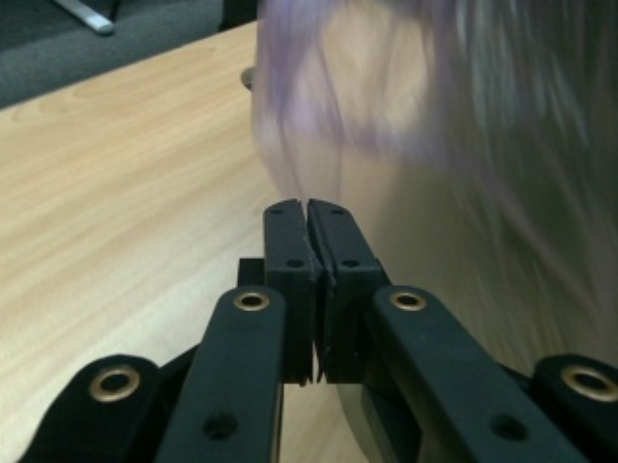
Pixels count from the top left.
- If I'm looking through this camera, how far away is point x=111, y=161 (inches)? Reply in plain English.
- The distance from the camera to point x=111, y=161 is 10.5 inches.
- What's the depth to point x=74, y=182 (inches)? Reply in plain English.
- From the lens, point x=74, y=182 is about 9.8 inches away.
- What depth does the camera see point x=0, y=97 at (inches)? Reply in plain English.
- Seen from the camera, point x=0, y=97 lies at a depth of 46.4 inches.
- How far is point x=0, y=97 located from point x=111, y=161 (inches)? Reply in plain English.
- A string stretched from point x=0, y=97 to point x=111, y=161 would measure 49.9 inches.
